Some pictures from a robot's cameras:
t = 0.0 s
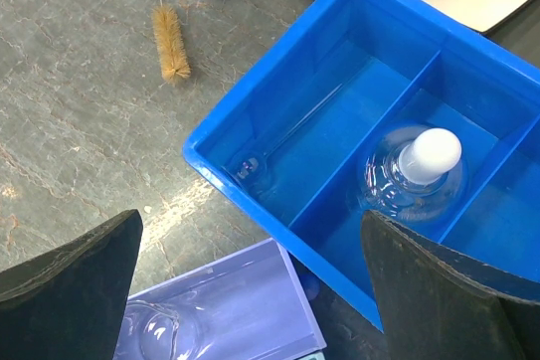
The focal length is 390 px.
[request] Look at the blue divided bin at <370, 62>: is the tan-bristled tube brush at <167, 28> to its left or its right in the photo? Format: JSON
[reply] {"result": "left"}
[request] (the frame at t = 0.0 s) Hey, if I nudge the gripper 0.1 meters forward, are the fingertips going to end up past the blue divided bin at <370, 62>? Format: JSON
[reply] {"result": false}
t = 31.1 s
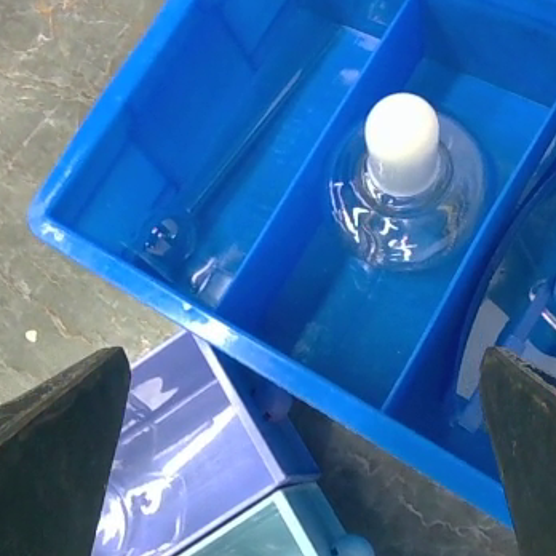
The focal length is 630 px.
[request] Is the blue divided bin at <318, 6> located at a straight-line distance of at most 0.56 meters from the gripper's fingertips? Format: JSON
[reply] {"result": true}
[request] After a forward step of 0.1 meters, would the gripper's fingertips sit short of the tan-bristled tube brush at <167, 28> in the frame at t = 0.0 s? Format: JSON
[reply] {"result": true}
